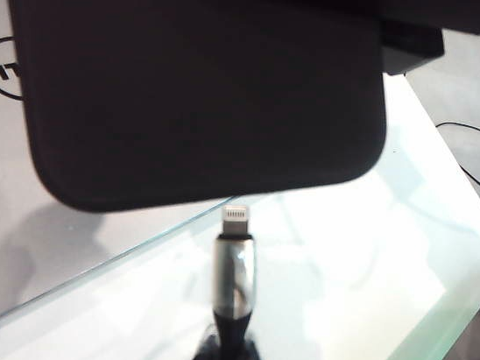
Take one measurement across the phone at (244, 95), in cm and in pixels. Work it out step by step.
Actual span ≈ 7.6 cm
Endpoints: (22, 95), (383, 95)
Apparent span = 383 - 22 = 361 px
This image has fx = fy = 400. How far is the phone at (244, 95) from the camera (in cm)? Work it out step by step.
Depth = focal length · actual span / apparent span = 400 · 7.6 / 361 = 8.4 cm
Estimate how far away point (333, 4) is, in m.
0.091
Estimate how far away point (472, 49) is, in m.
2.021
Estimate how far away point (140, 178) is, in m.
0.081
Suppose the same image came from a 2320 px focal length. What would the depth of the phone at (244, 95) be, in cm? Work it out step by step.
Depth = focal length · actual span / apparent span = 2320 · 7.6 / 361 = 48.8 cm
